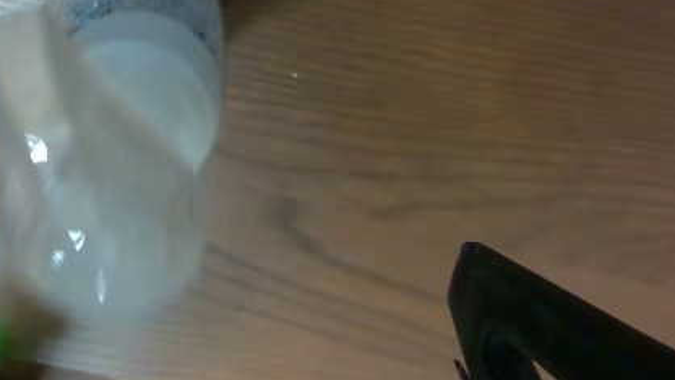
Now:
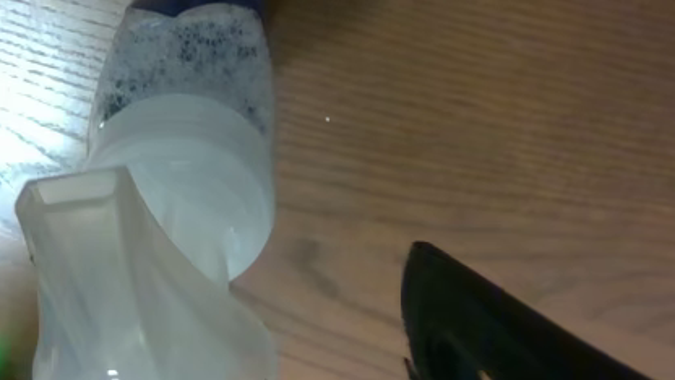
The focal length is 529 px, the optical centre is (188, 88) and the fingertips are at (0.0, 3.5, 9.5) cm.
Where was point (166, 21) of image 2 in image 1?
out of view
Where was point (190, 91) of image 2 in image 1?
[141, 10]
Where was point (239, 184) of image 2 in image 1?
[187, 86]
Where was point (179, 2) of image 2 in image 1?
out of view
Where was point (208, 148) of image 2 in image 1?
[158, 56]
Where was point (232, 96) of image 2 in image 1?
[181, 17]
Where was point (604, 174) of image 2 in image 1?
[562, 118]
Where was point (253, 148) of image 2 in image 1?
[202, 61]
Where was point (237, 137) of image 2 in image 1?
[185, 48]
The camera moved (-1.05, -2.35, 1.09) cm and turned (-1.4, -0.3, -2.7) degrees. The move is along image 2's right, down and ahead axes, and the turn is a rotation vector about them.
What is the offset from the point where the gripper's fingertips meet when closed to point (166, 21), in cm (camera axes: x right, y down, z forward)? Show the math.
Match in image 1: out of view, so can't triangulate
Depth by eye ≈ 12.1 cm
Right of the camera = (x - centre x) × depth / focal length = (166 - 188) × 12.1 / 529 = -0.5 cm
Down from the camera = (y - centre y) × depth / focal length = (21 - 88) × 12.1 / 529 = -1.5 cm
From the fingertips = (right, down, depth) - fingertips = (-0.5, -1.5, 12.1) - (0.0, 3.5, 9.5) = (-0.5, -5.0, 2.6) cm
Between the fingers? no
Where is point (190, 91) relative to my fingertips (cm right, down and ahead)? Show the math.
Match in image 1: (141, 10)
Lens distortion: small
Corrected for the turn = (141, 10) rotated by (1.4, 0.3, 2.7) degrees = (148, -5)
Parallax in y = -5 - 91 = -96 px
Pixels from centre = -5 - 88 = -93 px
Depth = (focal length × move down - pixels from centre × move ahead) / parallax = (529 × (-2.35) - (-93) × 1.09) / (-96) = (-1243.15 - (-101.37)) / (-96) = -1141.78 / (-96) = 11.9 cm
Right of the camera = (x - centre x) × depth / focal length = (190 - 188) × 11.9 / 529 = 0.0 cm
Down from the camera = (y - centre y) × depth / focal length = (91 - 88) × 11.9 / 529 = 0.1 cm
From the fingertips = (right, down, depth) - fingertips = (0.0, 0.1, 11.9) - (0.0, 3.5, 9.5) = (0.0, -3.4, 2.4) cm
Between the fingers? no
